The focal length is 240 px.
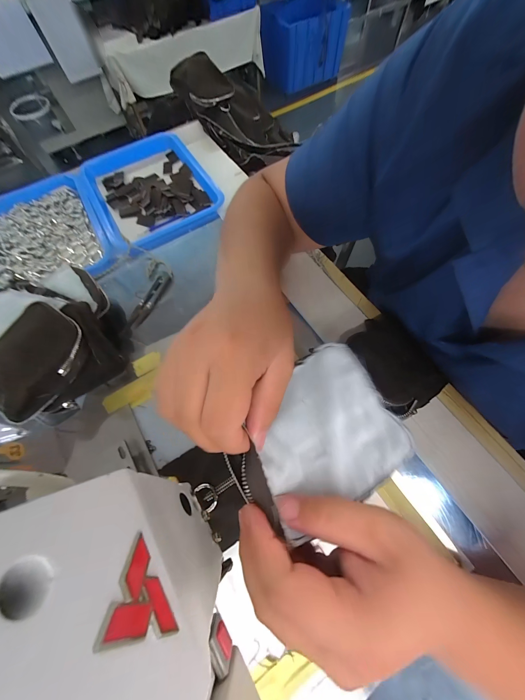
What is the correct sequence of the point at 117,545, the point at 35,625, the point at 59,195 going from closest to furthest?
the point at 35,625, the point at 117,545, the point at 59,195

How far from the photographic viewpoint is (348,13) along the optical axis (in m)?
1.60

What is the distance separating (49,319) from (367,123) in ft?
1.36

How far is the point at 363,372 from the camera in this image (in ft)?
0.74

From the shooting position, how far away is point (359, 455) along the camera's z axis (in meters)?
0.19

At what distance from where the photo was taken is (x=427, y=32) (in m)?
0.17

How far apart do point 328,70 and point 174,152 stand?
2302mm

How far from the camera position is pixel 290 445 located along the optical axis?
192 millimetres

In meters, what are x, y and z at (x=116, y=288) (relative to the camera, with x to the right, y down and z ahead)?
(-0.241, -0.102, 0.401)

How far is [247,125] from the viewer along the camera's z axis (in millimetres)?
600

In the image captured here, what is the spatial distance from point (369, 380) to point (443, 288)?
134mm

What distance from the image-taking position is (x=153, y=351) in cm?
36.0

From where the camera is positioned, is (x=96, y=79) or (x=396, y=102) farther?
(x=96, y=79)

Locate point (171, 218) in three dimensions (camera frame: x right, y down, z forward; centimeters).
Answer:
(-17.5, -25.3, 46.9)

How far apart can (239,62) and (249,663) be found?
2.62 metres

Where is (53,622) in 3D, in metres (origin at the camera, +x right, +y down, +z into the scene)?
(-0.058, 0.076, 0.068)

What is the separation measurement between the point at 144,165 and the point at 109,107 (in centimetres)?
181.8

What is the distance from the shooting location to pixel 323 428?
0.20 meters

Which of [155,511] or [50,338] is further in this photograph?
[50,338]

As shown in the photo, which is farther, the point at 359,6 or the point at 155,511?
the point at 359,6

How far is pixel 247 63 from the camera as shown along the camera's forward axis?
1623mm

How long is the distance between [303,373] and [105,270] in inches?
15.46

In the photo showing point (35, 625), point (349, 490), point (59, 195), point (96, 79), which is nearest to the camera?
point (35, 625)
